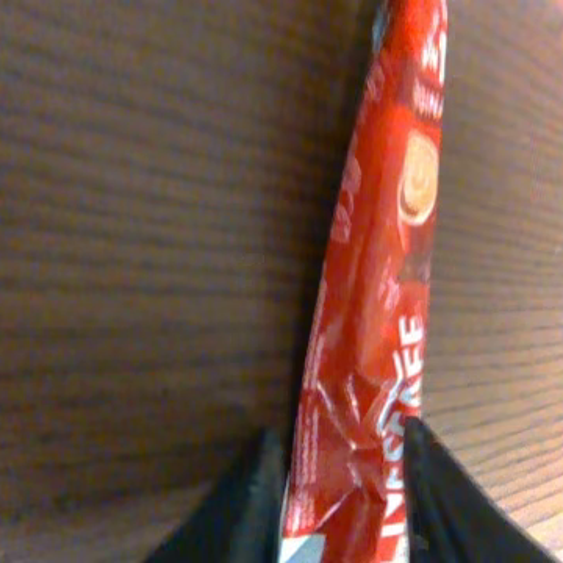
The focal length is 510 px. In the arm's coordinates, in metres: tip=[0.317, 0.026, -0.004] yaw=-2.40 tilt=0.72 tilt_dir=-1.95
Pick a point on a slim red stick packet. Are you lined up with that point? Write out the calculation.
Slim red stick packet: pixel (346, 510)
Where the gripper would land, going straight down: (324, 465)
Error right in the picture ≈ 0.000 m
Error up in the picture ≈ -0.007 m
Picture right, in the arm's axes = (cos(yaw), sin(yaw)) = (cos(-2.40), sin(-2.40)) = (-0.737, -0.675)
Picture up, in the arm's axes = (-sin(yaw), cos(yaw)) = (0.675, -0.737)
Move = error right × picture right + error up × picture up = 0.000 × (-0.737, -0.675) + (-0.007) × (0.675, -0.737) = (-0.005, 0.005) m
Goal = tip + move = (0.317, 0.026) + (-0.005, 0.005) = (0.312, 0.031) m
Length of the move = √((-0.005)² + 0.005²) = 0.007 m
Lined up (within 0.02 m)? 0.007 < 0.02, so yes
